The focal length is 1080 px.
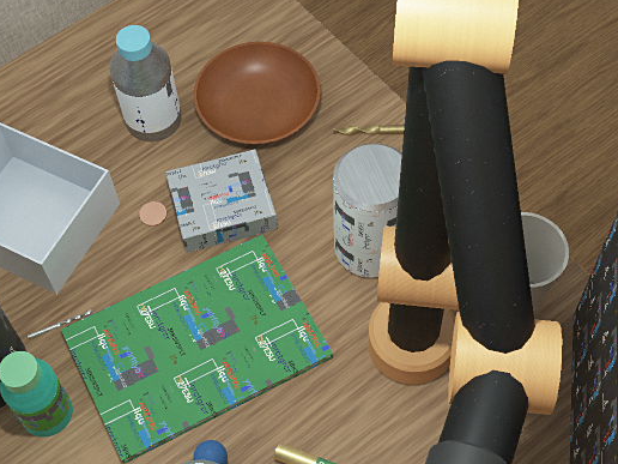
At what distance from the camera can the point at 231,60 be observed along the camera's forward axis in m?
1.071

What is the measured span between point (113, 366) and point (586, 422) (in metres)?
0.392

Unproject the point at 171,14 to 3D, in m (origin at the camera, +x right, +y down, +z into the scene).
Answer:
(-0.143, -0.225, 1.126)

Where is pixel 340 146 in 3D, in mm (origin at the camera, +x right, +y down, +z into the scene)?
(30, -81, 1037)

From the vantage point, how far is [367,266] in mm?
943

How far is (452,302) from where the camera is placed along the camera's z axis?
31.11 inches

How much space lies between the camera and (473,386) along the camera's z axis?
637 mm

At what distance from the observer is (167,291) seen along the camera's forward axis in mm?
953

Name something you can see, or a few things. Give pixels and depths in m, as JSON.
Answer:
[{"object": "bottle", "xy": [145, 85], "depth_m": 0.974}, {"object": "can", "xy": [364, 205], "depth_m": 0.862}, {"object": "bin", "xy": [28, 206], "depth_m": 1.010}]

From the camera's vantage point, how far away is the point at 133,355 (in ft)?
3.030

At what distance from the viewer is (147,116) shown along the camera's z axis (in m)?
1.011

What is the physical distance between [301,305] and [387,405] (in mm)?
116

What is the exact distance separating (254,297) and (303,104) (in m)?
0.212

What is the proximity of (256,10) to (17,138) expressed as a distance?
11.38 inches

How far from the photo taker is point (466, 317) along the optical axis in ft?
2.113
